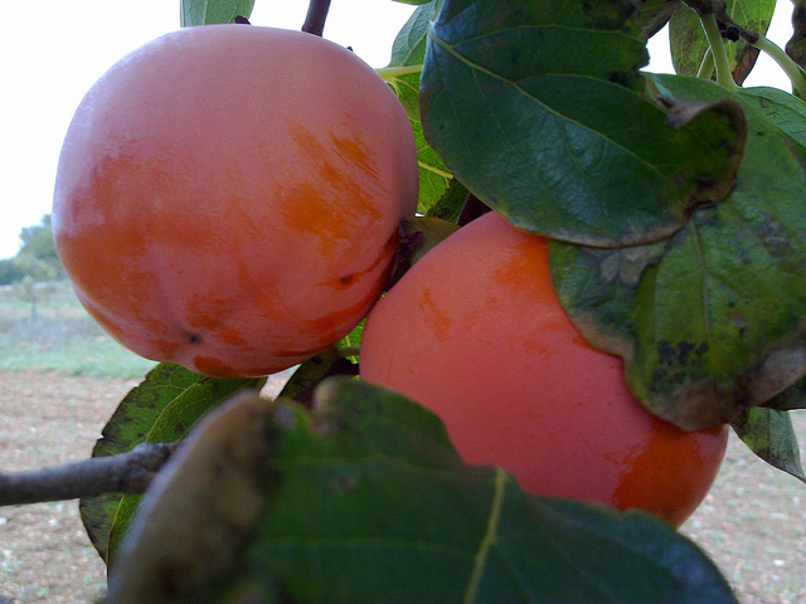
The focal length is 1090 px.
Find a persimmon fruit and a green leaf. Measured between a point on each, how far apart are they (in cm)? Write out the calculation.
Persimmon fruit: pixel (529, 379), depth ≈ 19.8 cm
Green leaf: pixel (150, 424), depth ≈ 28.2 cm
Difference in the image plane ≈ 9.0 cm
Depth difference = 28.2 − 19.8 = 8.4 cm
Total distance = √(difference in the image plane² + depth difference²) = √(9.0² + 8.4²) = 12.3 cm
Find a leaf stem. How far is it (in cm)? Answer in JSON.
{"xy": [718, 52], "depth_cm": 24.9}
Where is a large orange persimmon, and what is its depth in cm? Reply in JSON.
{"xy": [234, 196], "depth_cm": 20.6}
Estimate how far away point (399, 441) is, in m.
0.169
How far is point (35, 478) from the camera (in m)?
0.179
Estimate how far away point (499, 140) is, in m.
0.212
